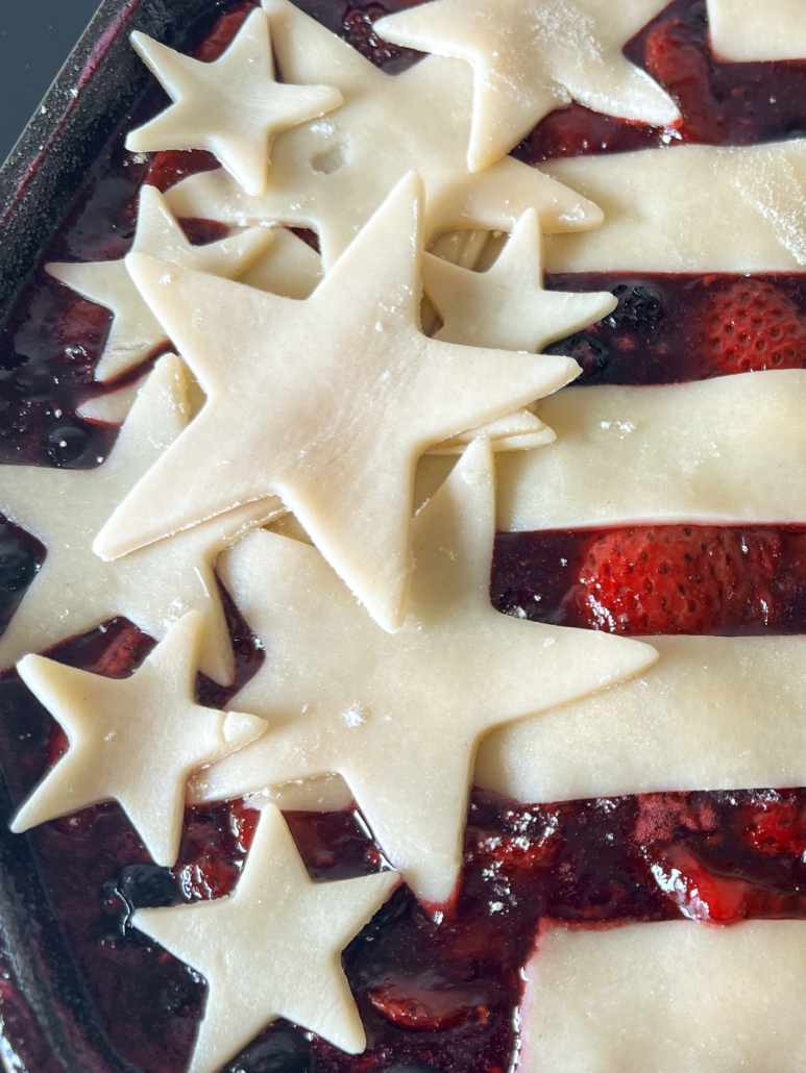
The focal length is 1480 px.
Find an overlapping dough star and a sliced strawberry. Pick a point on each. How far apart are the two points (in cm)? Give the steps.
Overlapping dough star: at (310, 383), depth ≈ 24.3 cm
Sliced strawberry: at (677, 579), depth ≈ 24.5 cm
Difference in the image plane ≈ 6.9 cm
Depth difference = 24.5 - 24.3 = 0.2 cm
Distance = √(difference in the image plane² + depth difference²) = √(6.9² + 0.2²) = 6.9 cm
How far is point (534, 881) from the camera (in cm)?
24.1
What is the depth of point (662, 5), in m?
0.290
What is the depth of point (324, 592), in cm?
24.1
